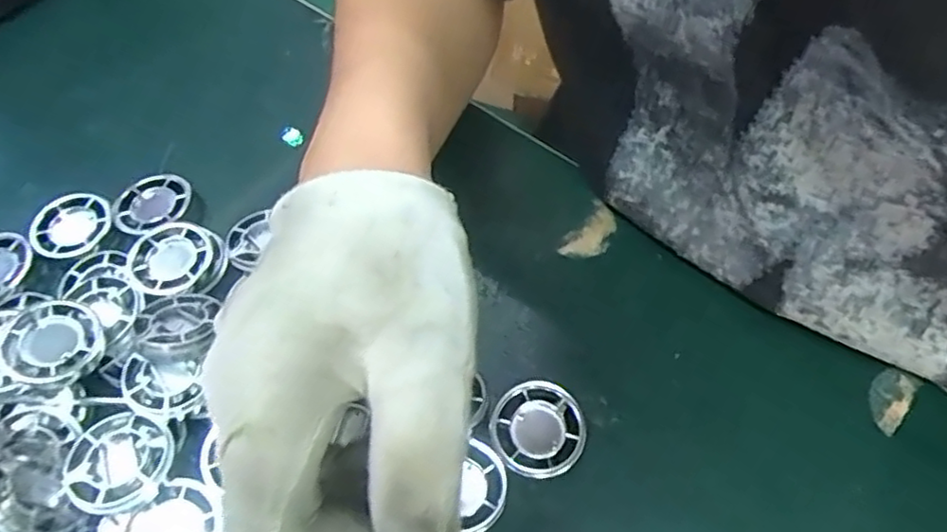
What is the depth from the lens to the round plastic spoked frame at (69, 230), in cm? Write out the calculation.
Opposite edges: (29, 226), (111, 226)
True size across the line of sight ≈ 4.2 cm
Size in the image = 111 - 29 = 82 px
Focal length ≈ 670 px
Distance from the camera = focal length · true size / size in the image = 670 · 4.2 / 82 = 34.3 cm
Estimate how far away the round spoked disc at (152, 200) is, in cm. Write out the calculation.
Opposite edges: (112, 218), (191, 186)
True size across the line of sight ≈ 4.4 cm
Size in the image = √((191 - 112)² + (218 - 186)²) = 85 px
Distance from the camera = focal length · true size / size in the image = 670 · 4.4 / 85 = 34.7 cm
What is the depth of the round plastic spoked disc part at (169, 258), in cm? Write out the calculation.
Opposite edges: (126, 260), (213, 260)
True size across the line of sight ≈ 4.2 cm
Size in the image = 213 - 126 = 87 px
Distance from the camera = focal length · true size / size in the image = 670 · 4.2 / 87 = 32.3 cm
